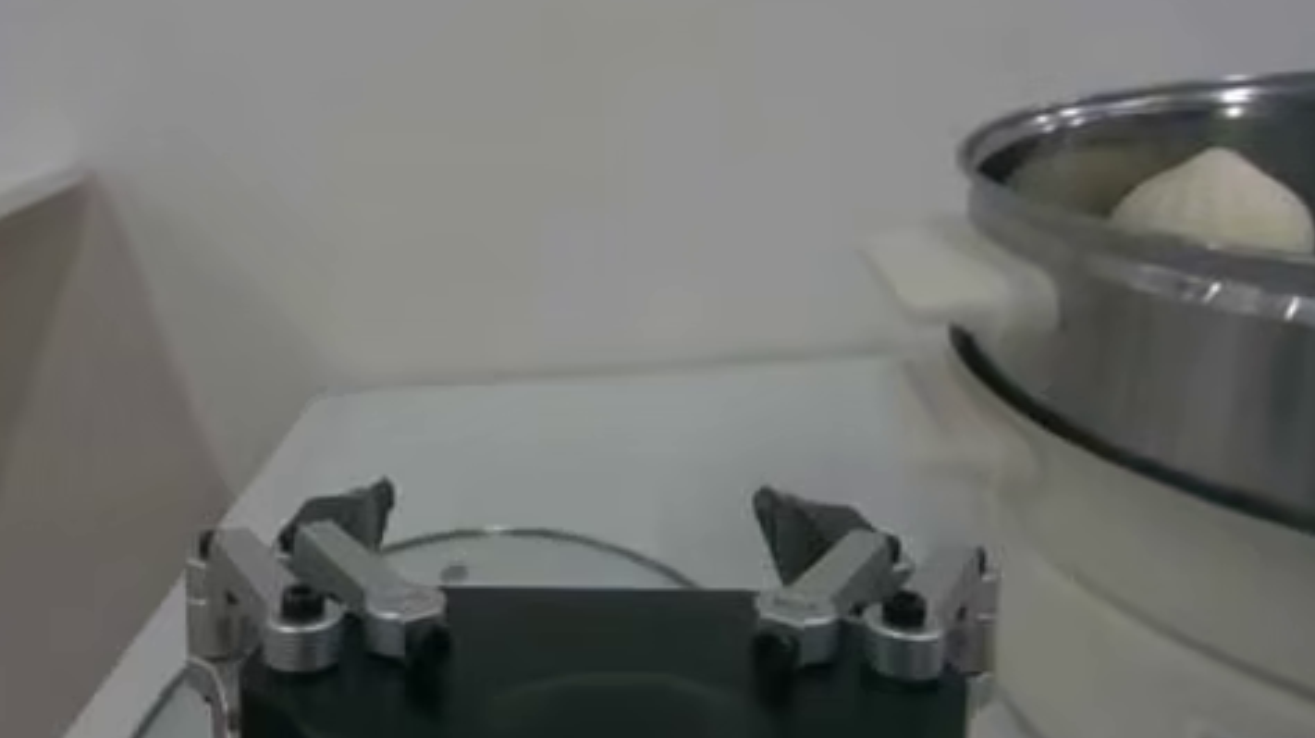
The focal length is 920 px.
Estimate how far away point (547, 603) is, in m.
0.163
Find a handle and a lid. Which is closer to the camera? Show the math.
Handle: pixel (955, 278), depth: about 31.1 cm
Lid: pixel (497, 556), depth: about 51.8 cm
Depths: 31.1 < 51.8
Closer: handle
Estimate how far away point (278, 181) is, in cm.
72.5
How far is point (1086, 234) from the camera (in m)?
0.272
